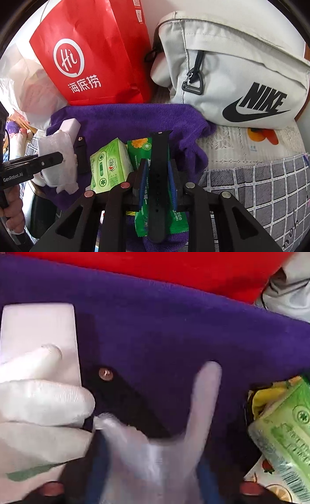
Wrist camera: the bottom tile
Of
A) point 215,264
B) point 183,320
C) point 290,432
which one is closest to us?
point 290,432

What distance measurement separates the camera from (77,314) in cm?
19.4

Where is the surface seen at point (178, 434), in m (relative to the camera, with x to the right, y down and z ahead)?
(0.017, 0.039, 0.186)

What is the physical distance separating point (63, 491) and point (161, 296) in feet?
0.54

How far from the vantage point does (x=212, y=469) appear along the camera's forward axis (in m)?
0.09

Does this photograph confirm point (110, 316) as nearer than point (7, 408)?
No

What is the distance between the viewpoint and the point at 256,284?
21.4 centimetres

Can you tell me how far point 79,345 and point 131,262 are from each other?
7.2 cm

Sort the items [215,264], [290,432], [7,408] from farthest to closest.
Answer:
[215,264] > [290,432] > [7,408]

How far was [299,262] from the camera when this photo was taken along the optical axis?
8.68 inches

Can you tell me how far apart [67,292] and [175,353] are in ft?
0.32

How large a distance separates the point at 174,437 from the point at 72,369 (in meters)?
0.08

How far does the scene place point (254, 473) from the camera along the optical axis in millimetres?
167

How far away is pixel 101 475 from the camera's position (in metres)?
0.09

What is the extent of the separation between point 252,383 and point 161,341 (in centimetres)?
8.7

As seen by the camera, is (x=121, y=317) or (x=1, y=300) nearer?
(x=1, y=300)

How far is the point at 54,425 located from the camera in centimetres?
12.7

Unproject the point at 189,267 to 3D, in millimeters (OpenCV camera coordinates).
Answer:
(27, -84, 193)

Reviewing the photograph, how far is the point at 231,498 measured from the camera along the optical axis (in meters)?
0.08

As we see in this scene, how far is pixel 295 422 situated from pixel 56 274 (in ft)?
0.63

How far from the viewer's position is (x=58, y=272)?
0.17m

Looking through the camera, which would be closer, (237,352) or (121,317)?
(121,317)

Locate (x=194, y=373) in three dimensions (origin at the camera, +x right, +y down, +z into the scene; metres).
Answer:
(0.031, -0.003, 0.211)
